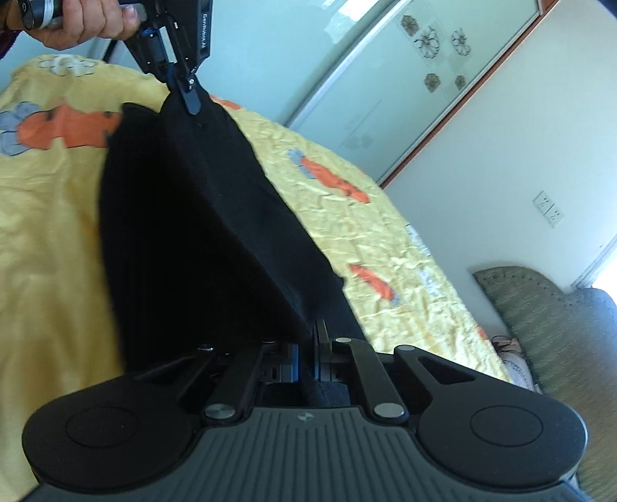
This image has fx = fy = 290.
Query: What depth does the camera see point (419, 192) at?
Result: Roughly 153.6cm
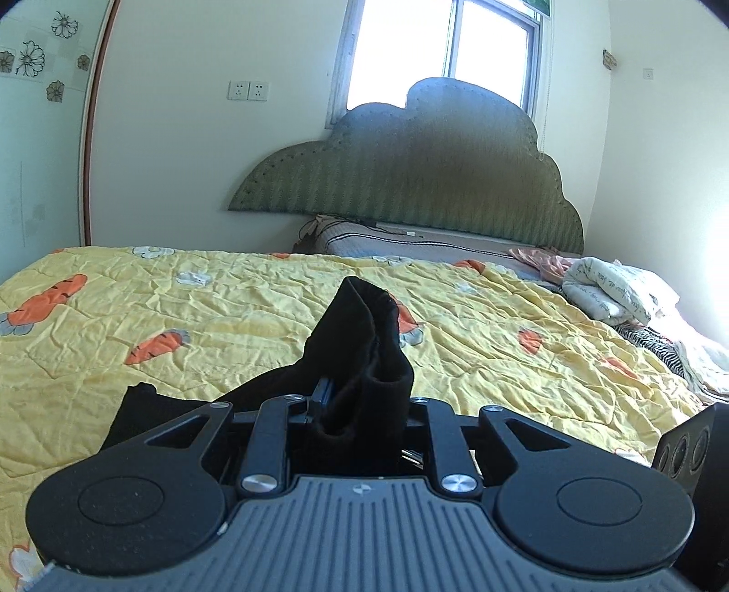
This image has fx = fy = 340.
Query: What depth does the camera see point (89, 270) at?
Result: Roughly 51.0cm
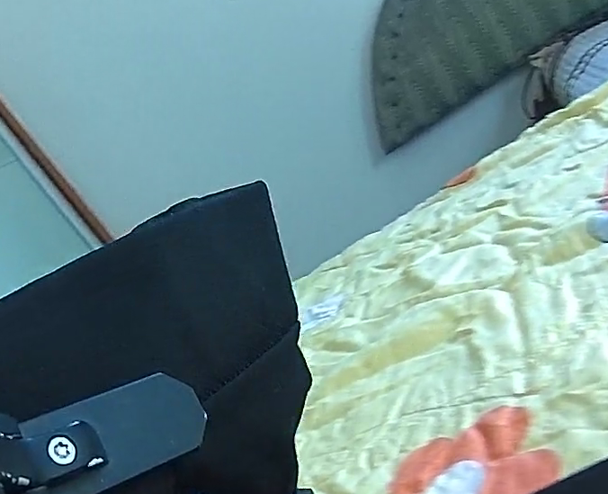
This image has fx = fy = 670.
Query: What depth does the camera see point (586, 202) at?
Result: Roughly 44.7cm
